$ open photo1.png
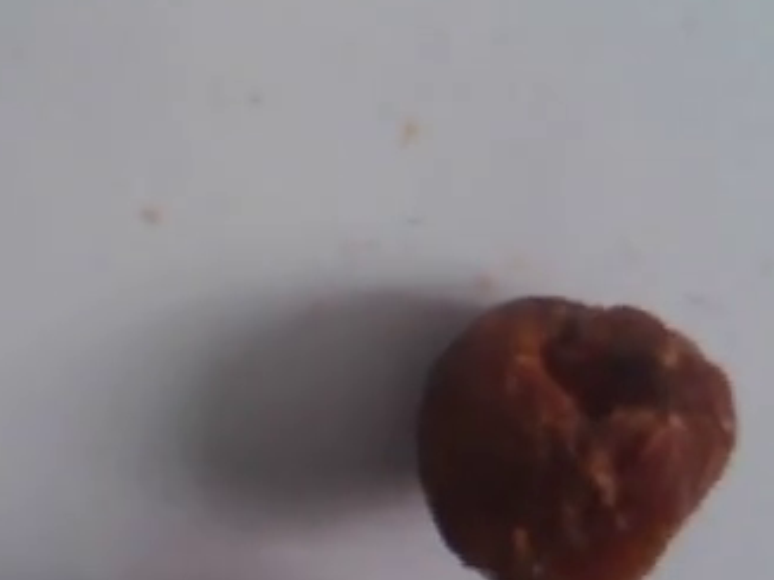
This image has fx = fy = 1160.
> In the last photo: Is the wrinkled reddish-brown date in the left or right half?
Right
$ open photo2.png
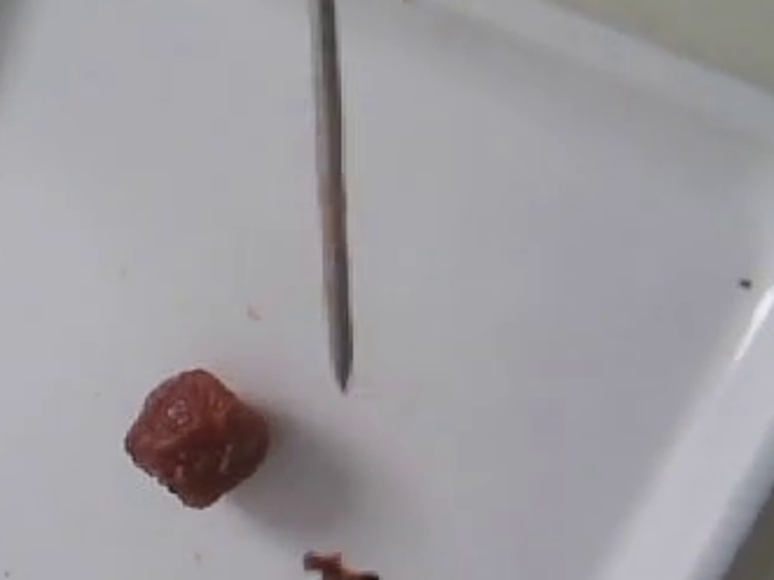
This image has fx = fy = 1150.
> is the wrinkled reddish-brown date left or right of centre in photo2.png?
Left
